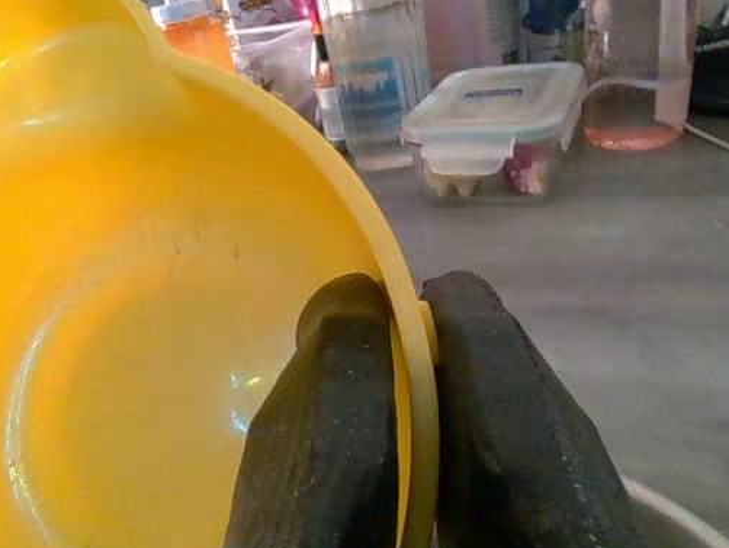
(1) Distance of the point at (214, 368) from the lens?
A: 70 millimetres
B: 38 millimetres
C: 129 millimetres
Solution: C: 129 millimetres
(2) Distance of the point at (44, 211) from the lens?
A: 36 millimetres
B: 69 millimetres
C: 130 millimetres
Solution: C: 130 millimetres
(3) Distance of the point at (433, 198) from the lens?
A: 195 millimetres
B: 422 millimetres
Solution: B: 422 millimetres
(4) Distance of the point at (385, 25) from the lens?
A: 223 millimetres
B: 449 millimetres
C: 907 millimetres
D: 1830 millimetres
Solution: B: 449 millimetres
